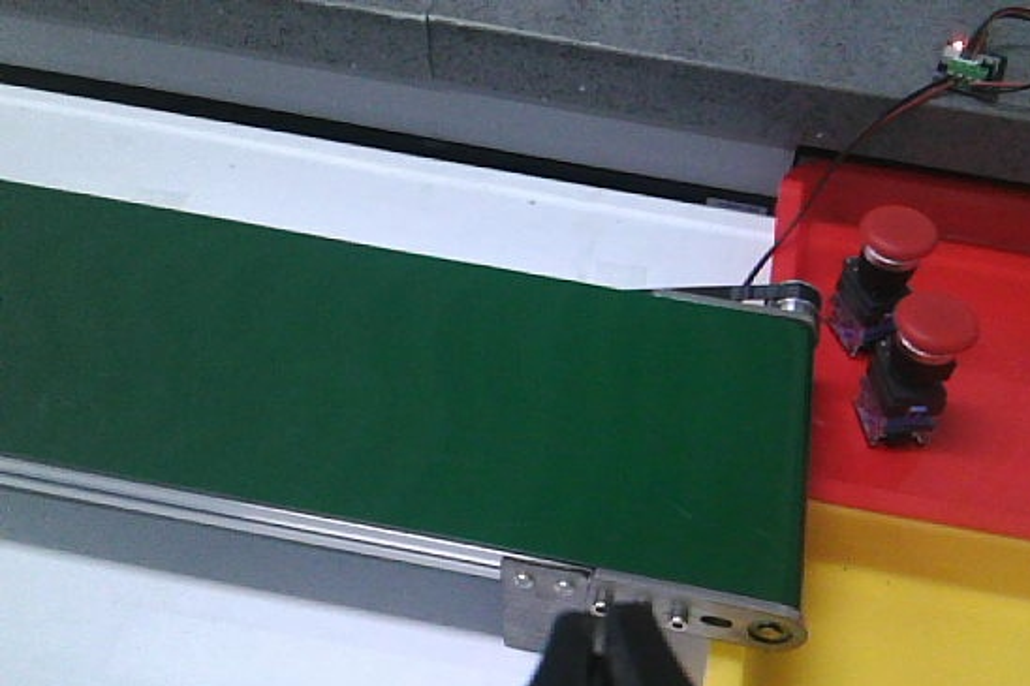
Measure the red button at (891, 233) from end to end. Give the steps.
Actual size ~ 3.6 cm
Opposite edges: (861, 233), (936, 233)
Size in the image = 936 - 861 = 75 px
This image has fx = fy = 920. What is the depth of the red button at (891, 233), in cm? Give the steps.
Depth = focal length * actual size / size in the image = 920 * 3.6 / 75 = 44.2 cm
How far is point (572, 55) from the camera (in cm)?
51.8
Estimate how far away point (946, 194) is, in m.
0.550
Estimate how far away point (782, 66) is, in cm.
51.3
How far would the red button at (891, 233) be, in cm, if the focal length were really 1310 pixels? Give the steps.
Depth = focal length * actual size / size in the image = 1310 * 3.6 / 75 = 62.9 cm
